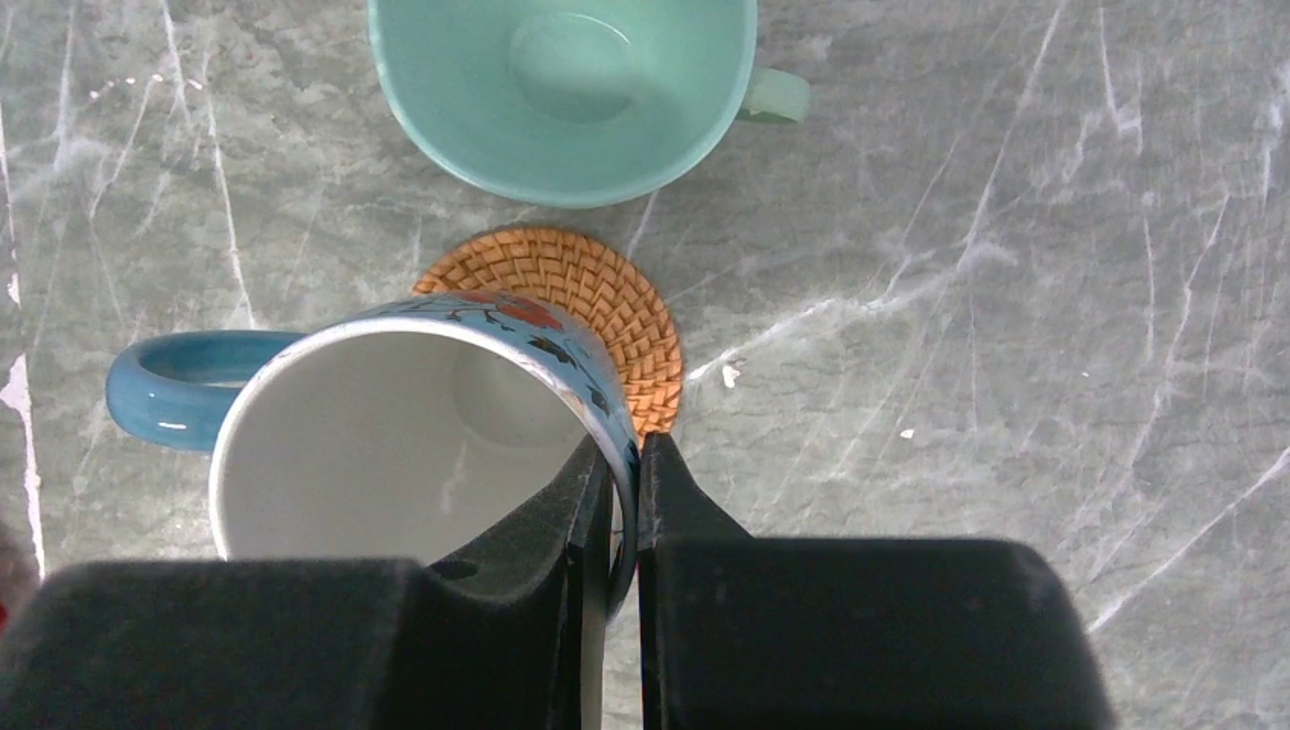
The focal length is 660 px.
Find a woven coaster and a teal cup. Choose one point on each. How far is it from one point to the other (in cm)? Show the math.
Woven coaster: at (587, 297), depth ≈ 24.0 cm
Teal cup: at (563, 84), depth ≈ 22.6 cm
Gap across the image ≈ 7.2 cm
Depth gap = 24.0 - 22.6 = 1.4 cm
Distance = √(gap across the image² + depth gap²) = √(7.2² + 1.4²) = 7.3 cm
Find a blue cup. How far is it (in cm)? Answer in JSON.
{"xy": [411, 443], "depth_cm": 17.4}
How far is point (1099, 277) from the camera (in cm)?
25.6
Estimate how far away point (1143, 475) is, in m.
0.276
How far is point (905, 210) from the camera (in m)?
0.245
